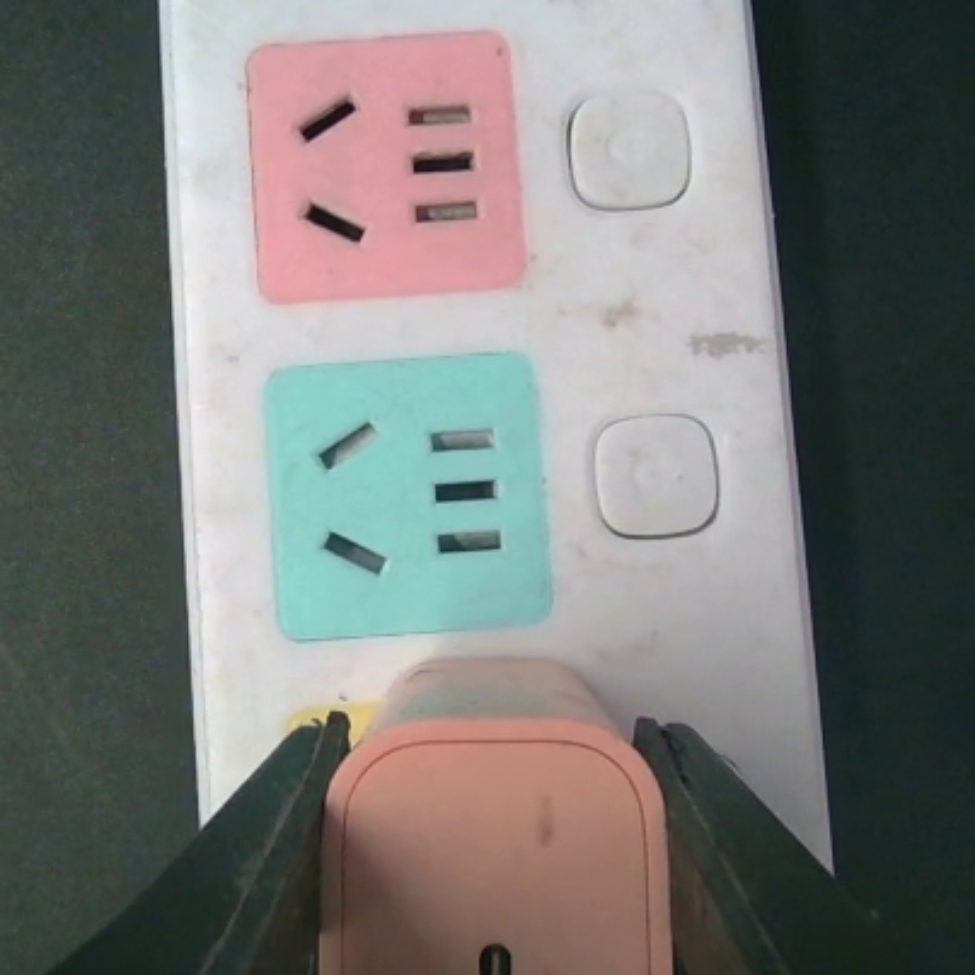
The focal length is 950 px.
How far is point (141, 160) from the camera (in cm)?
14.9
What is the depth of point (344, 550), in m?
0.119
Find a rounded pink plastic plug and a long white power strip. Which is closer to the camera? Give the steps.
Rounded pink plastic plug: pixel (487, 901), depth ≈ 7.4 cm
Long white power strip: pixel (475, 296), depth ≈ 12.0 cm
Depths: 7.4 < 12.0
Answer: rounded pink plastic plug
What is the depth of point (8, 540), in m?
0.145
